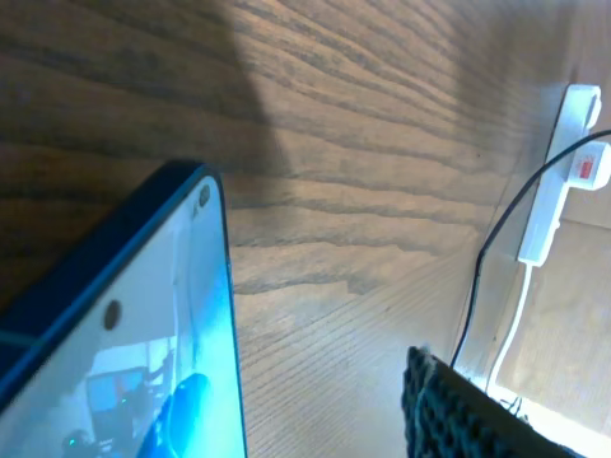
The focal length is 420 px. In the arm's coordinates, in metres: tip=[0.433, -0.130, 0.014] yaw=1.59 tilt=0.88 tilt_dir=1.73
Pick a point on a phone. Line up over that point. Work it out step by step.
Phone: pixel (98, 375)
Going straight down, the gripper lands at: (228, 349)
Offset right in the picture: about -0.037 m
Offset up in the picture: about 0.020 m, after correcting for the viewing angle (in raw pixels, the point is below the landing spot)
Picture right, in the arm's axes = (cos(yaw), sin(yaw)) = (cos(1.59), sin(1.59)) = (-0.019, 1.000)
Picture up, in the arm's axes = (-sin(yaw), cos(yaw)) = (-1.000, -0.019)
Move = offset right * picture right + offset up * picture up = -0.037 * (-0.019, 1.000) + 0.020 * (-1.000, -0.019) = (-0.019, -0.037) m
Target = tip + move = (0.433, -0.130) + (-0.019, -0.037) = (0.414, -0.167) m
Length of the move = sqrt((-0.019)^2 + (-0.037)^2) = 0.042 m
Already lined up (within 0.02 m)? 0.042 >= 0.02, so no
